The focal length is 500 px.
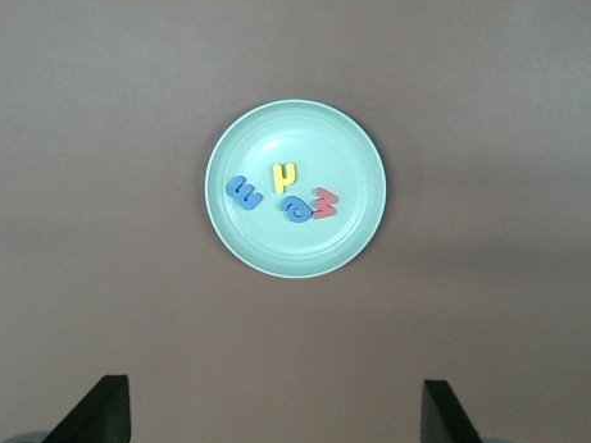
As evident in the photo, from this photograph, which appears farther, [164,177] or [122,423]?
[164,177]

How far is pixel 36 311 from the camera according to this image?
62.2 centimetres

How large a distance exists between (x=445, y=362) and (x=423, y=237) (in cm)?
16.4

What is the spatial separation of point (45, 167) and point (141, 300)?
0.633 ft

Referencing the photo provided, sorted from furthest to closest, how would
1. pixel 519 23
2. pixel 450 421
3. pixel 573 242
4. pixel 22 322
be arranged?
pixel 22 322, pixel 573 242, pixel 519 23, pixel 450 421

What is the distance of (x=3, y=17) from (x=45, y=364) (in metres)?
0.416

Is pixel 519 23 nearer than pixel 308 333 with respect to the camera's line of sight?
Yes

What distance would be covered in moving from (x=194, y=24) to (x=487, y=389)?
55.9 cm

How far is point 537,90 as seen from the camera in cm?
54.1

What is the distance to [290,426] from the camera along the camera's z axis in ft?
2.102

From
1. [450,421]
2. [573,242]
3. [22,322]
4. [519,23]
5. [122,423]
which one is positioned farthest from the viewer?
[22,322]

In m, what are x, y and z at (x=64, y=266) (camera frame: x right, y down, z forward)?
(-0.280, 0.055, 0.608)

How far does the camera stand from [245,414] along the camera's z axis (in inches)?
25.19

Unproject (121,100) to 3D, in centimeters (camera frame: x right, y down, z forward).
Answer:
(-19.7, -13.7, 56.3)

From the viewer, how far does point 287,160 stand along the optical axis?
56.4 centimetres

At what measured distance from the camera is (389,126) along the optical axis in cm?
55.6

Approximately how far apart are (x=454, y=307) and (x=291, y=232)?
0.716 ft

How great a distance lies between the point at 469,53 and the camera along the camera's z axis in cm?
53.6

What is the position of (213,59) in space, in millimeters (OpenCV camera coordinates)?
(-91, -179, 550)

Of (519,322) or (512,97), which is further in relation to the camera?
(519,322)

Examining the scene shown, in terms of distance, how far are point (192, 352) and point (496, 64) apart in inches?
19.43

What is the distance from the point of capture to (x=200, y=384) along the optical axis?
634 mm

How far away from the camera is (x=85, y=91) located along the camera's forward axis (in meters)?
0.563
